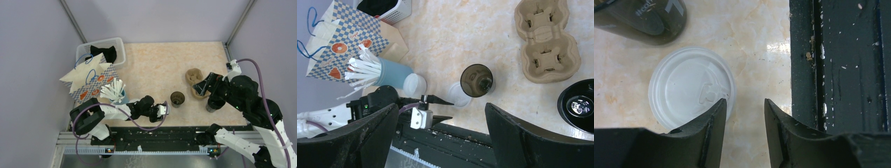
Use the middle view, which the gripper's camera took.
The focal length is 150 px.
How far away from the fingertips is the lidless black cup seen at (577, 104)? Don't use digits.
three hundred thirty-four millimetres
